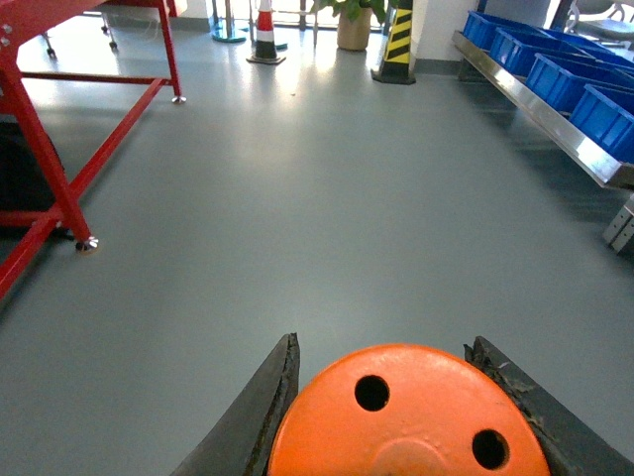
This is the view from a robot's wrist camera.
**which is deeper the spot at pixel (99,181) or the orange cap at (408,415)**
Out of the spot at pixel (99,181) and the orange cap at (408,415), the one further from the camera is the spot at pixel (99,181).

